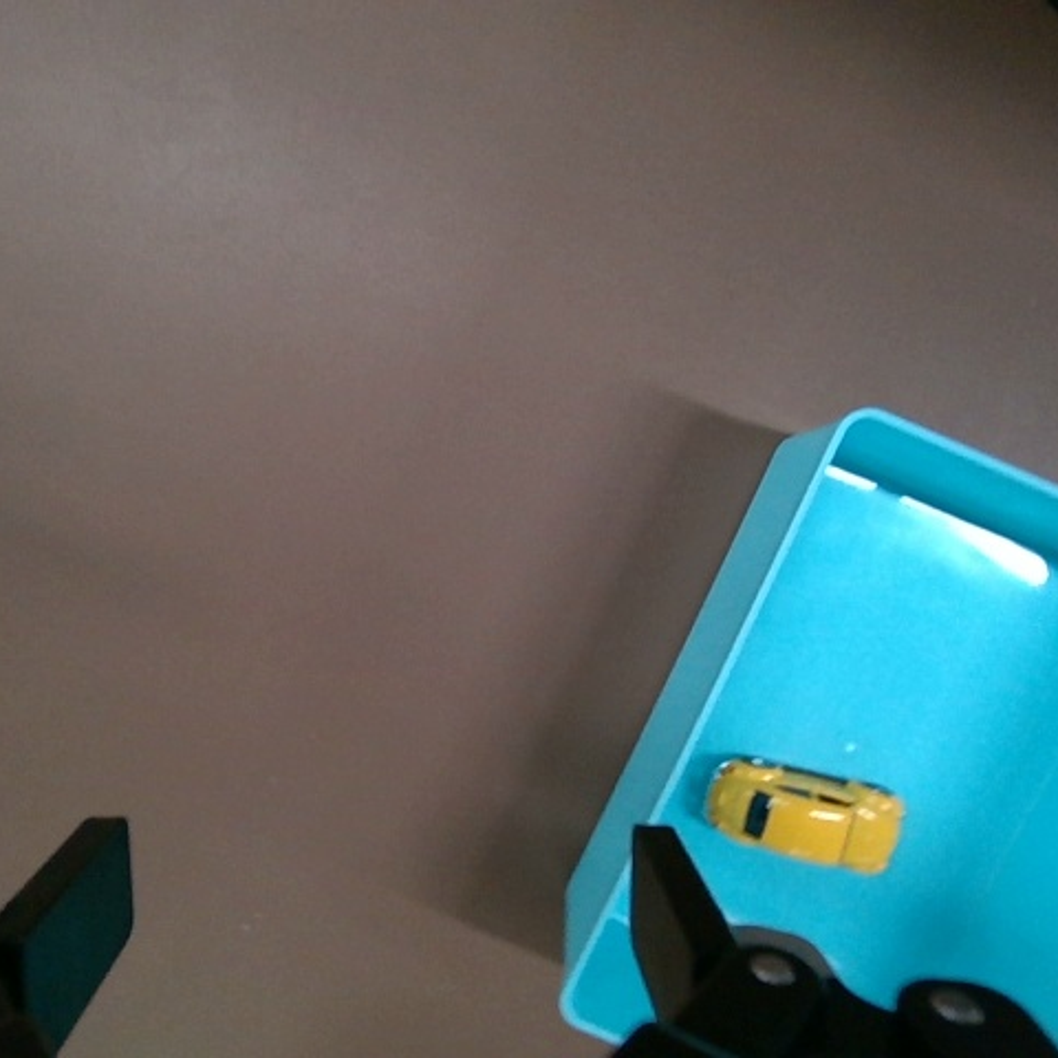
viewer distance to the rectangular turquoise plastic bin: 18.7 inches.
the yellow beetle car grasp width: 1.8 inches.
the yellow beetle car estimated length: 4.0 inches.
